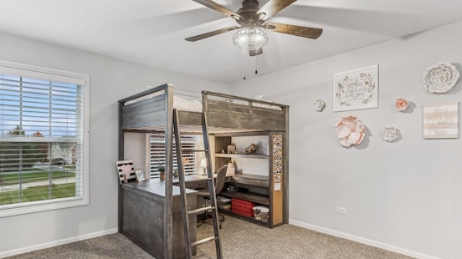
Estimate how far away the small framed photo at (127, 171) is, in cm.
384.0
